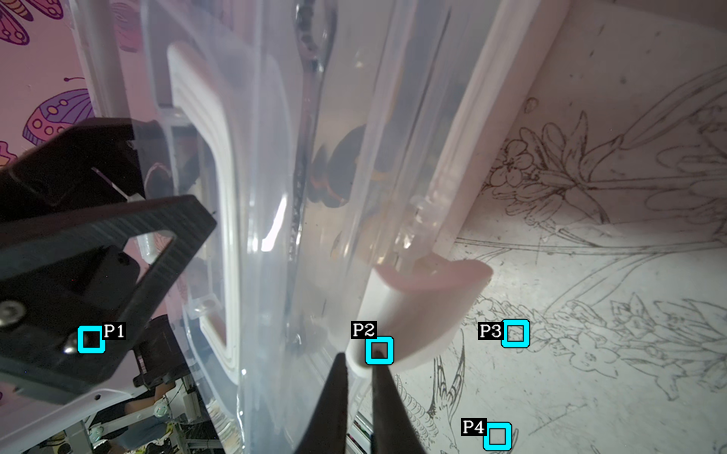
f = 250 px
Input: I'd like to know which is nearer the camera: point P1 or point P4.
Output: The nearer one is point P1.
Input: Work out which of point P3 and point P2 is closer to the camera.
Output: Point P2 is nearer the lens.
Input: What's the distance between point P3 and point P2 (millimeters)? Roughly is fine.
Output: I get 102 mm.
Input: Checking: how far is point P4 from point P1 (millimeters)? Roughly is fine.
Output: Around 228 mm, point to point.
